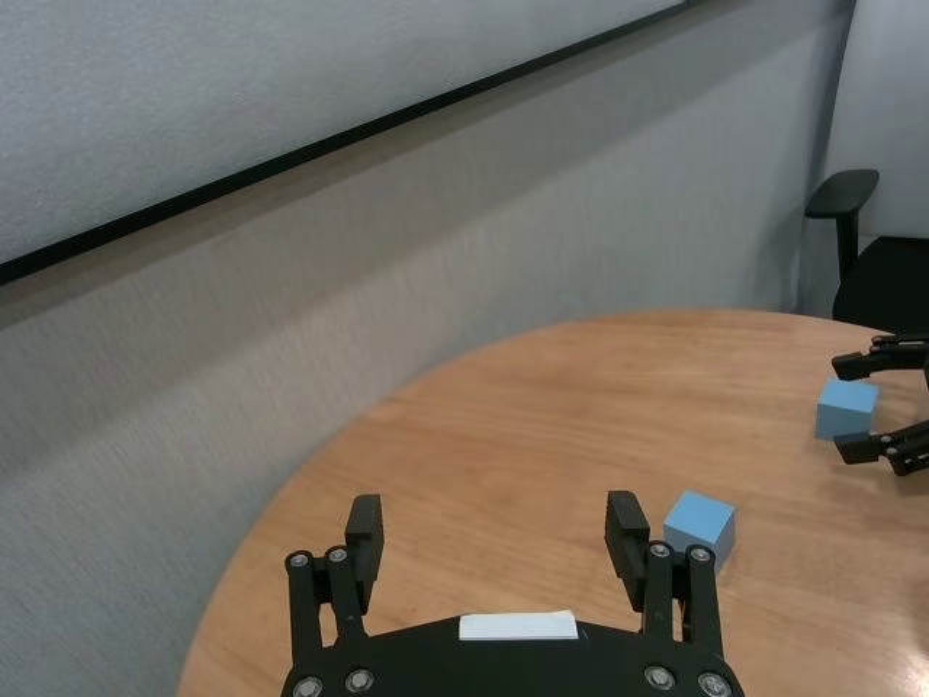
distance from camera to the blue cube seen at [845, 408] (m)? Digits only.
0.365
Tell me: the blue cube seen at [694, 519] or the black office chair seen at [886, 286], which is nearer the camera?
blue cube
